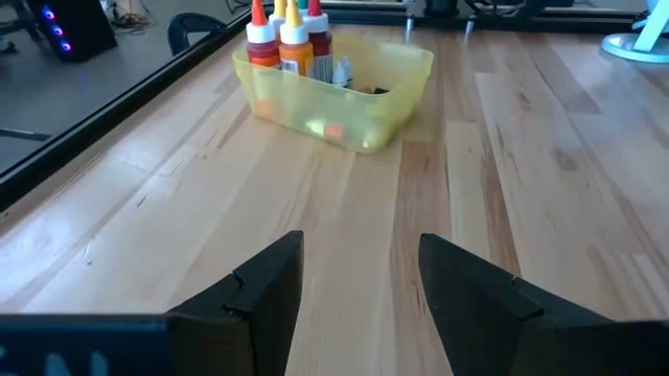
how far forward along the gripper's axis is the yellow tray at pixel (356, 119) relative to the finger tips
Roughly 0.221 m ahead of the tips.
